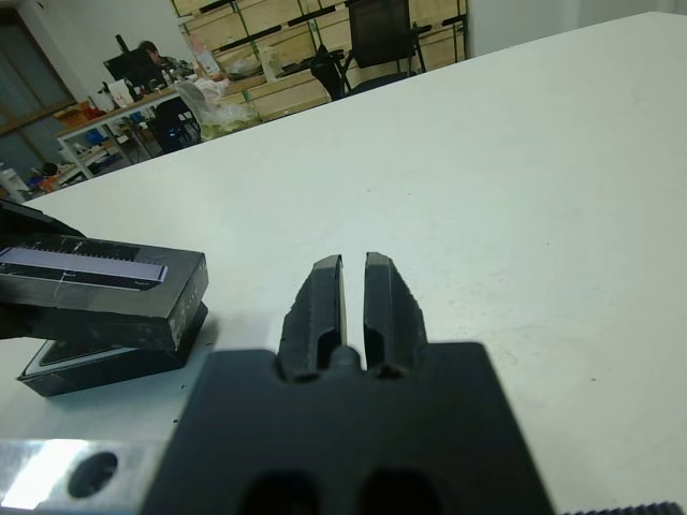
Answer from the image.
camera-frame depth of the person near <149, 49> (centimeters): 344.1
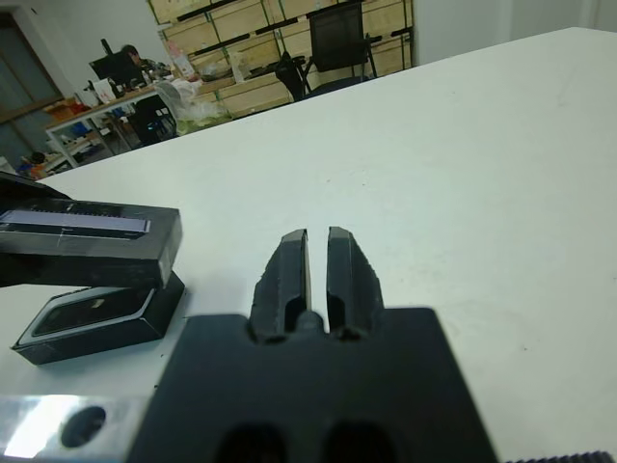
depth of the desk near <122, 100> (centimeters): 308.4
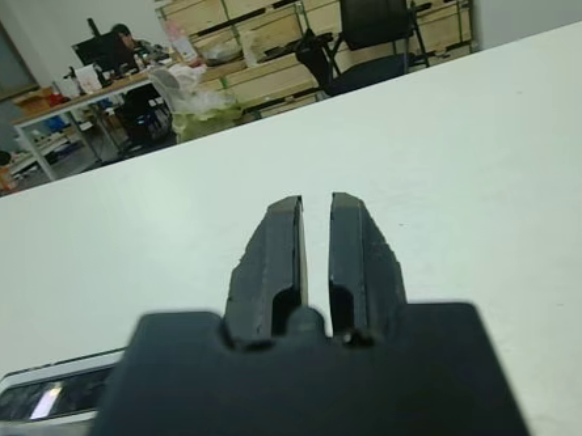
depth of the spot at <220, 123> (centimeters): 264.1
